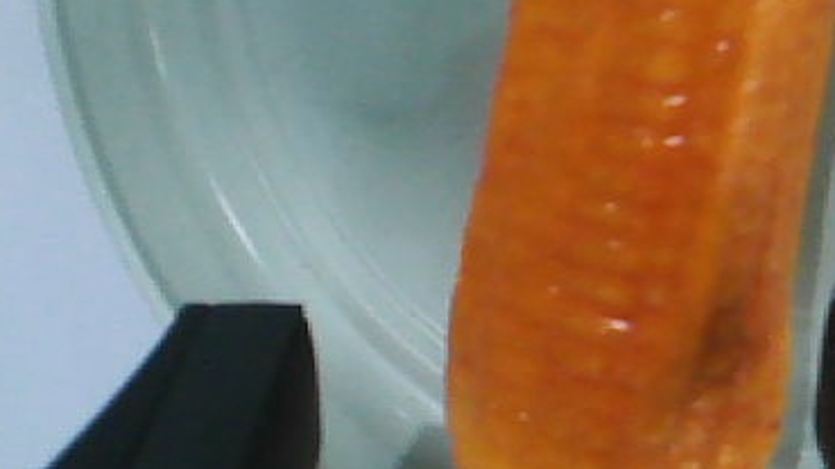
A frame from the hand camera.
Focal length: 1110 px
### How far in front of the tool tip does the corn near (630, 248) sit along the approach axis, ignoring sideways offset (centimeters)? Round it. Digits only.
1

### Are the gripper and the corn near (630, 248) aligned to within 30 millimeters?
Yes.

